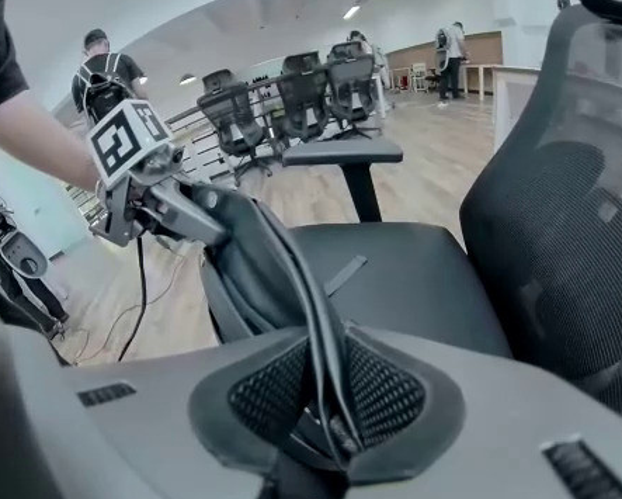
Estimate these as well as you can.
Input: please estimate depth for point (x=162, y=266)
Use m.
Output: 1.514m
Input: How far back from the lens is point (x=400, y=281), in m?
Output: 0.377m
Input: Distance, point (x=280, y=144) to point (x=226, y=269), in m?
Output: 2.507m
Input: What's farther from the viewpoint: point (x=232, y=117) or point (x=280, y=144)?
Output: point (x=280, y=144)
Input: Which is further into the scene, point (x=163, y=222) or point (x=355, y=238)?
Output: point (x=355, y=238)
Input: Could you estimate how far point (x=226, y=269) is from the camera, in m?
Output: 0.254m
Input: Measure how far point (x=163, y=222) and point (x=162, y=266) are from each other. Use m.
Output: 1.641m
